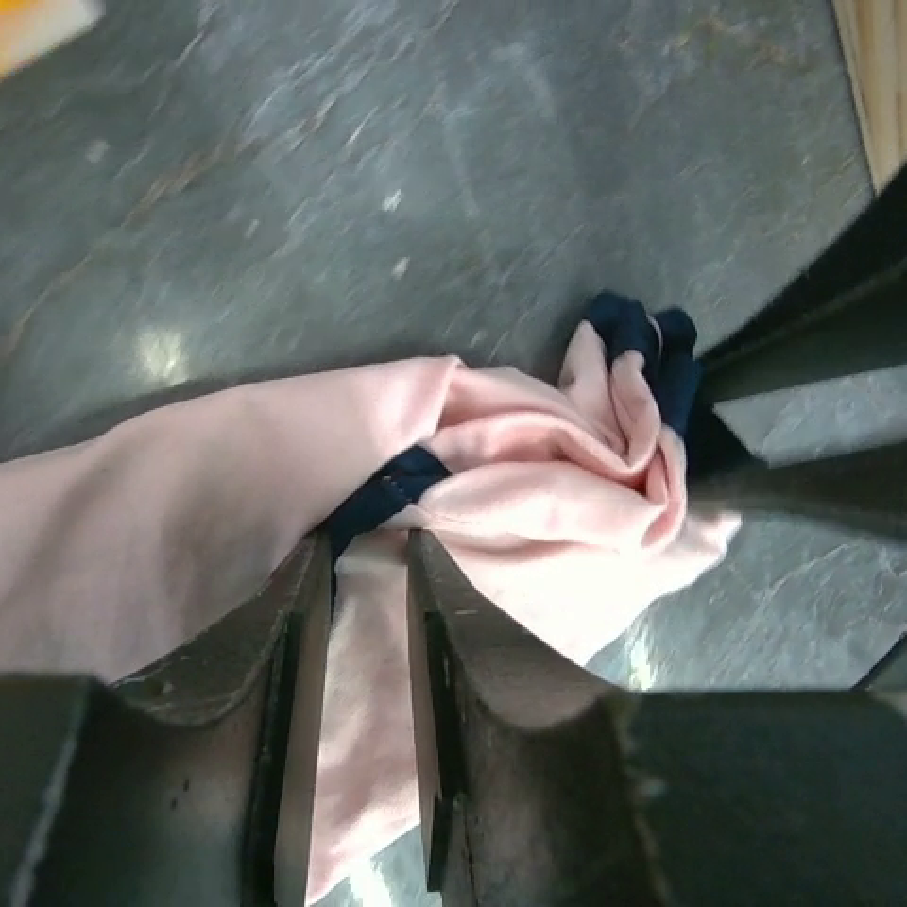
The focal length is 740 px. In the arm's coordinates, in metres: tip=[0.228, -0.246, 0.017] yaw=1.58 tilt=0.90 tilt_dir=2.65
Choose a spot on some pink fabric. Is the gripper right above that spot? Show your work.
Pink fabric: pixel (87, 556)
Where the gripper would land: (364, 548)
Offset right in the picture ≈ -0.053 m
Offset up in the picture ≈ 0.005 m
Picture right, in the arm's axes = (cos(yaw), sin(yaw)) = (cos(1.58), sin(1.58)) = (-0.009, 1.000)
Picture up, in the arm's axes = (-sin(yaw), cos(yaw)) = (-1.000, -0.009)
Move = offset right × picture right + offset up × picture up = -0.053 × (-0.009, 1.000) + 0.005 × (-1.000, -0.009) = (-0.005, -0.053) m
New position = tip + move = (0.228, -0.246) + (-0.005, -0.053) = (0.223, -0.299) m
Length of the move = √((-0.005)² + (-0.053)²) = 0.053 m
Lined up (within 0.02 m)? 0.053 ≥ 0.02, so no
